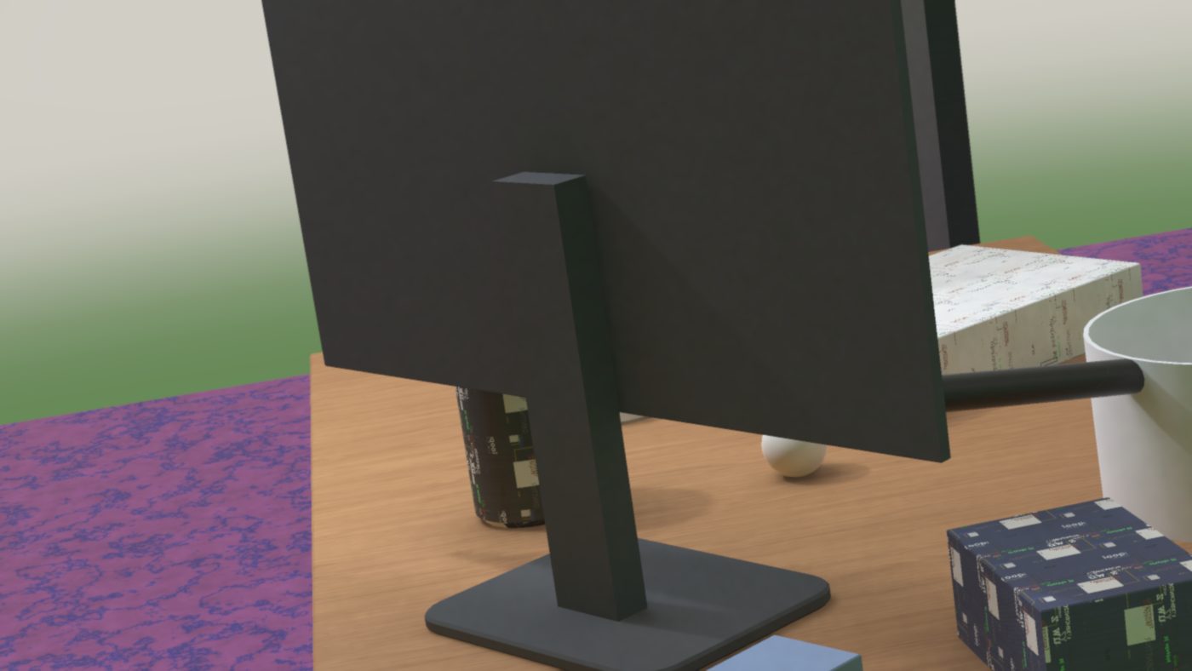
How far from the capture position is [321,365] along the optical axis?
2.222 metres

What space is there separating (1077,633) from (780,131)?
30.3 centimetres

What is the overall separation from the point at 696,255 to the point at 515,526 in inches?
15.41

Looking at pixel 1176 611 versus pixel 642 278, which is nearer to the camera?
pixel 1176 611

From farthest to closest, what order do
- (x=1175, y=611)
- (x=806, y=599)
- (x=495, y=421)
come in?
(x=495, y=421) > (x=806, y=599) > (x=1175, y=611)

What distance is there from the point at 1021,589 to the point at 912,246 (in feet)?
0.620

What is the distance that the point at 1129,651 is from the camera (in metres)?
1.225

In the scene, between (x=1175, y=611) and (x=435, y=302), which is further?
(x=435, y=302)

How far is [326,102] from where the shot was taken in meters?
1.562

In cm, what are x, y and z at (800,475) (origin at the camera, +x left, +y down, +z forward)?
(-14.5, 9.9, 168.6)

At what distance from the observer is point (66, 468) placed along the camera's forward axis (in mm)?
5557

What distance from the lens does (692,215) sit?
133.5 centimetres

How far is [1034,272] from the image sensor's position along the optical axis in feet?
6.392

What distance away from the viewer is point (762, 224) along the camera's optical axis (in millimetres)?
1296

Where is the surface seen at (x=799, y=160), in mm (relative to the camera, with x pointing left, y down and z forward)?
(-108, -93, 1264)

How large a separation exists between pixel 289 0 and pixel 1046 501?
23.46 inches

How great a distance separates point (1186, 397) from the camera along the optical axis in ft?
4.700
